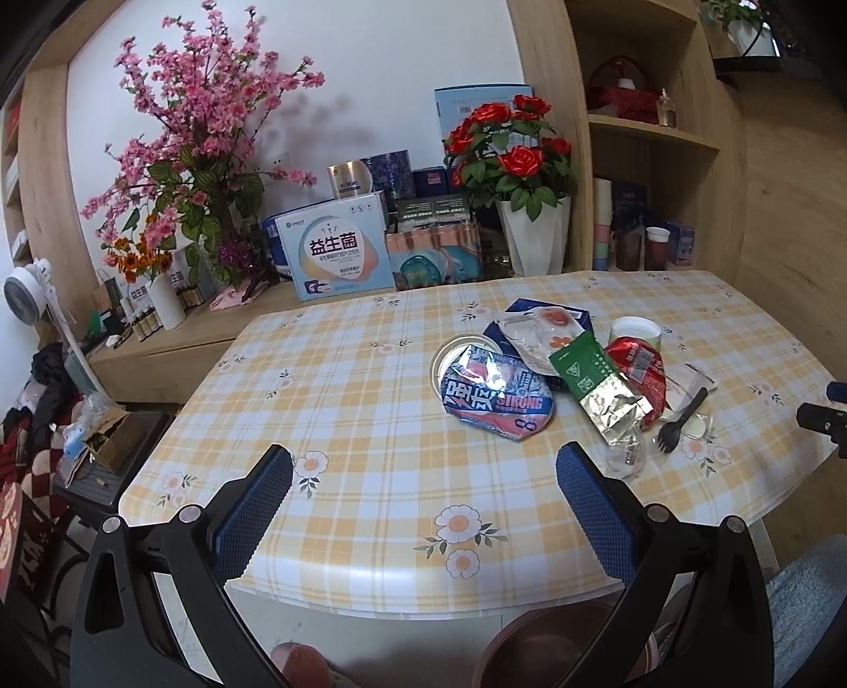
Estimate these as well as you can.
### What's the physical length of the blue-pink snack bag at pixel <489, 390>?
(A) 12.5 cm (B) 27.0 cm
A

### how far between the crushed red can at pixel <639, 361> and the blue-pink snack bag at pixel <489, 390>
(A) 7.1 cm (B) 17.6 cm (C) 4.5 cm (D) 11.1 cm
B

